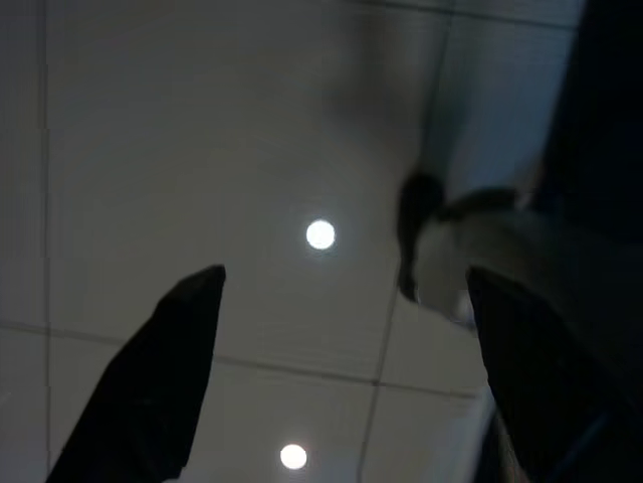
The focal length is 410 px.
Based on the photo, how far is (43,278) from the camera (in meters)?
0.65

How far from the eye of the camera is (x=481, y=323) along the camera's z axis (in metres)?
0.10

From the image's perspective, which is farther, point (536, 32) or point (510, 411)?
point (536, 32)

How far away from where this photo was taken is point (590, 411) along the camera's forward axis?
2.58 inches

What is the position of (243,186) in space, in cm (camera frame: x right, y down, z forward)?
(-11.5, -7.5, 58.7)

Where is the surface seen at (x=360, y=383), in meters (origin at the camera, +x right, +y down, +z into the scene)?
(0.058, 0.230, 0.648)

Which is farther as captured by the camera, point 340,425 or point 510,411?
point 340,425

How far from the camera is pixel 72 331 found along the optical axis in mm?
661

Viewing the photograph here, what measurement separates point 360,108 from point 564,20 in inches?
10.93

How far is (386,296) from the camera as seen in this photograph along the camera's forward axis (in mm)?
614

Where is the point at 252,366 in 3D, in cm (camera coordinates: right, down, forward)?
(-11.3, 20.3, 64.8)

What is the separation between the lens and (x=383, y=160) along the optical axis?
0.56 metres

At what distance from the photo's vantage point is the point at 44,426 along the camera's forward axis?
2.262 ft

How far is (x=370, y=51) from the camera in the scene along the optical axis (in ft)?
1.74

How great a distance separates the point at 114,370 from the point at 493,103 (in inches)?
22.44

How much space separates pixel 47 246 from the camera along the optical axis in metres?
0.64

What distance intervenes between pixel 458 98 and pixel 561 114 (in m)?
0.14

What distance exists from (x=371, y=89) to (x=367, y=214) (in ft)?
0.56

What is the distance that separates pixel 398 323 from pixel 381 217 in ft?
0.55

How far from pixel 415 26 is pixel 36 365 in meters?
0.78
